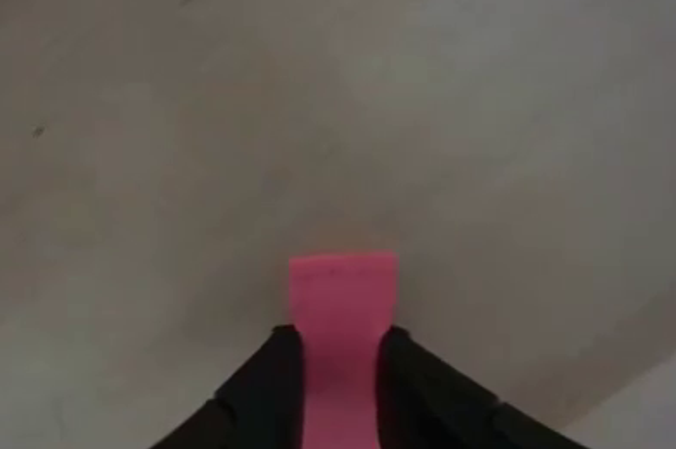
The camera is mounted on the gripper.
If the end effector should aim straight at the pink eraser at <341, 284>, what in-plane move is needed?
left by 0.0 in and up by 0.6 in
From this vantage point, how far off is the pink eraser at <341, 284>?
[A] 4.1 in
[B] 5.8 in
A
